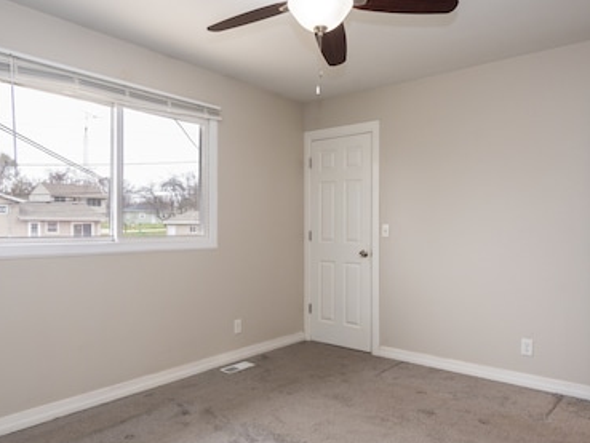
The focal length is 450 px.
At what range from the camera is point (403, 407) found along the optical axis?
2.94m

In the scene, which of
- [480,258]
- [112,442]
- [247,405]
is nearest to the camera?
[112,442]

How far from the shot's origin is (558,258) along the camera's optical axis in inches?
126

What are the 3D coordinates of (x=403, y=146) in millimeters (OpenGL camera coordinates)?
(966, 664, -4003)

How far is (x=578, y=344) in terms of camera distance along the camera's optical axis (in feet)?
10.2

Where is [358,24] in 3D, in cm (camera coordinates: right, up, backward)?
(40, 123, -285)

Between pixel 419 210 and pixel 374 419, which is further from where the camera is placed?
pixel 419 210

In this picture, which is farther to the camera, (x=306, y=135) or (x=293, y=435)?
(x=306, y=135)

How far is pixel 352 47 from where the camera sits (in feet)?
10.5

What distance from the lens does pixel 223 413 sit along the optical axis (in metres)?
2.84

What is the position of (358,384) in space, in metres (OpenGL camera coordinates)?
(0.48, -1.22, -3.36)

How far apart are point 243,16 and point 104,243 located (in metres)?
1.81

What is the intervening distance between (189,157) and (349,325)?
2158 millimetres

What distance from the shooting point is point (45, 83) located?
277 cm

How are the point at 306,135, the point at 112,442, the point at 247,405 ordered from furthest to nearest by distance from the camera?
the point at 306,135, the point at 247,405, the point at 112,442

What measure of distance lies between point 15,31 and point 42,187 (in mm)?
913

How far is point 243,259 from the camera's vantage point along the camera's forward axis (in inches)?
159

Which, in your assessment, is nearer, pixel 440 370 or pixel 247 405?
pixel 247 405

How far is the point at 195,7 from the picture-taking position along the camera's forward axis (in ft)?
8.70

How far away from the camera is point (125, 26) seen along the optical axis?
293 cm

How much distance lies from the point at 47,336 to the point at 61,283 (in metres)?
0.33

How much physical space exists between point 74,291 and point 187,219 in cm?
104

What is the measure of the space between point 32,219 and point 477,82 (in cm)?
333
